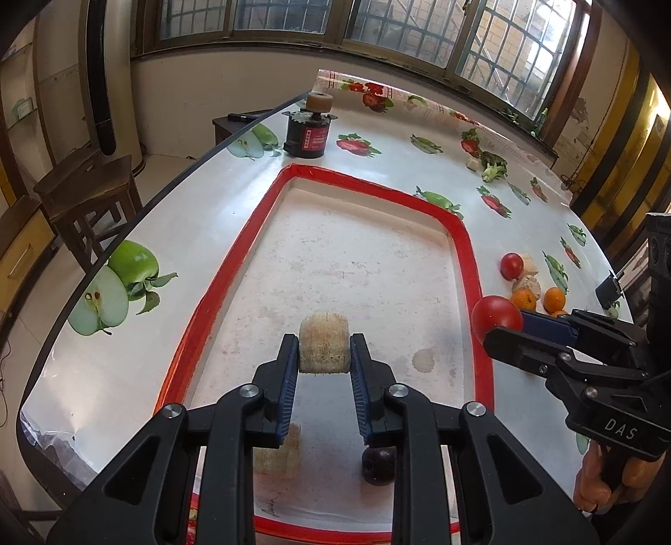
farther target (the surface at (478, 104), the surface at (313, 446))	surface at (478, 104)
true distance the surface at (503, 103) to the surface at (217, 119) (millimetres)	1522
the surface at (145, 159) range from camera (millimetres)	1539
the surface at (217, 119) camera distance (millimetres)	1021
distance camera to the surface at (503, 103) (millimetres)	914
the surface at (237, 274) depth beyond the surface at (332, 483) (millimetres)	76
